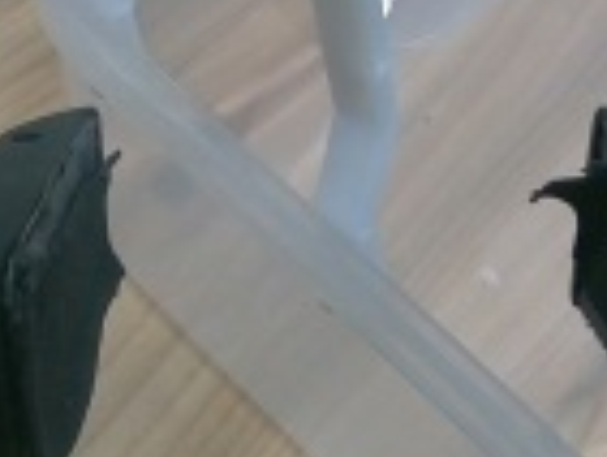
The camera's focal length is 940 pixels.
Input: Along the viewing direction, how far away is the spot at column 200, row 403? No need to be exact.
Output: Maybe 24 centimetres.
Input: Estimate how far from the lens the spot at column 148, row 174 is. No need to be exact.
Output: Depth: 20 centimetres.
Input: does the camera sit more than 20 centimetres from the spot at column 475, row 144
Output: Yes.
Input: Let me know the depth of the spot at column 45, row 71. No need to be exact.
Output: That's 27 centimetres.
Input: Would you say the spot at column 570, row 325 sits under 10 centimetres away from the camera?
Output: No.
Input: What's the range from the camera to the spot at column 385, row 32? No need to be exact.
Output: About 13 centimetres from the camera.
